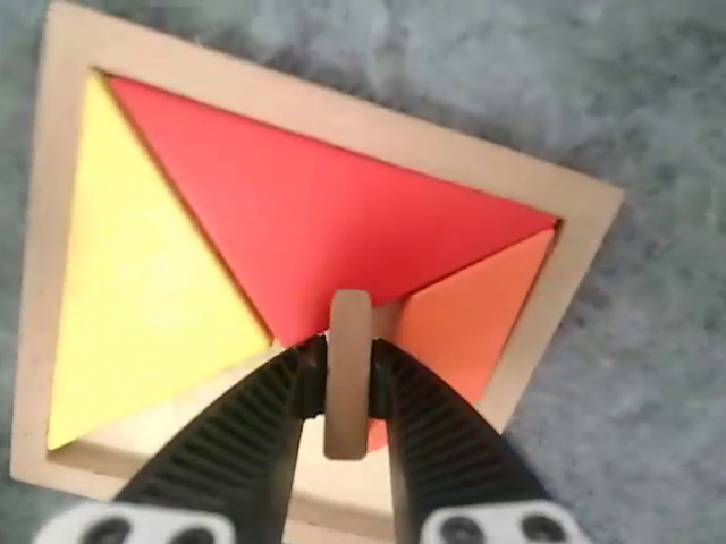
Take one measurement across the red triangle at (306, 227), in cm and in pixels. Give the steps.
Physical span ≈ 4.8 cm
Edge pixels: (273, 332), (333, 147)
Apparent span = √((333 - 273)² + (332 - 147)²) = 194 px
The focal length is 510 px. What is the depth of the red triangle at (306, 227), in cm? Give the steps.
Depth = focal length · physical span / apparent span = 510 · 4.8 / 194 = 12.6 cm
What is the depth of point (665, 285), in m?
0.129
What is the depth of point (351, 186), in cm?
11.4
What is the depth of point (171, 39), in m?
0.104
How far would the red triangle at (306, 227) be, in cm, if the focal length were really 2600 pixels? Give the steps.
Depth = focal length · physical span / apparent span = 2600 · 4.8 / 194 = 64.3 cm
